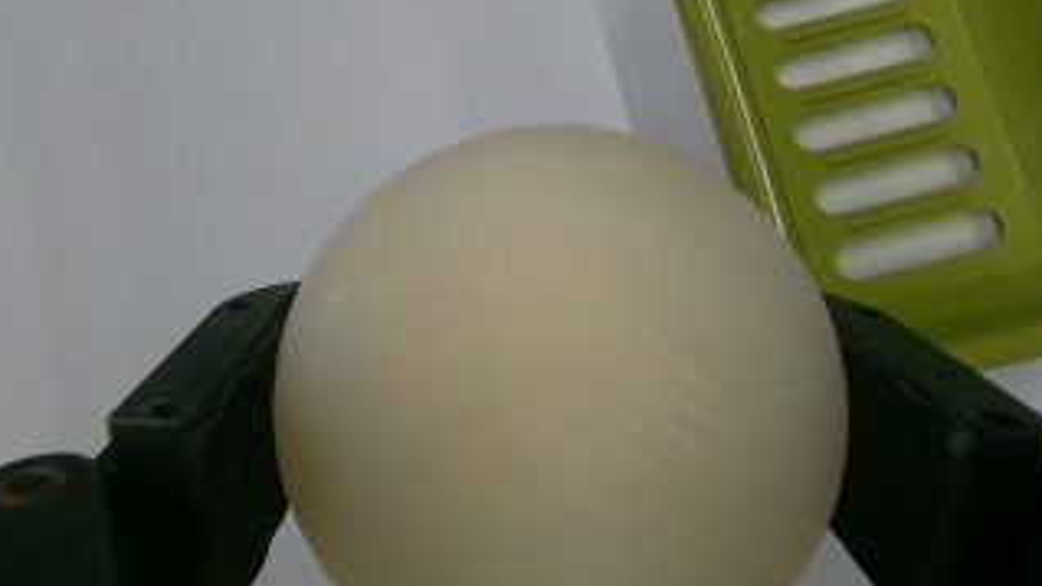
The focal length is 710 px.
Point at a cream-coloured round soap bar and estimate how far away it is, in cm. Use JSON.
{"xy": [561, 401], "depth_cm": 7.0}
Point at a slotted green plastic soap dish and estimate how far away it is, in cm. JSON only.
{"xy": [928, 70], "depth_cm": 18.5}
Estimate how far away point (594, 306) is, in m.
0.07
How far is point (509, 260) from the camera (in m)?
0.07
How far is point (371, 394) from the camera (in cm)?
7.3
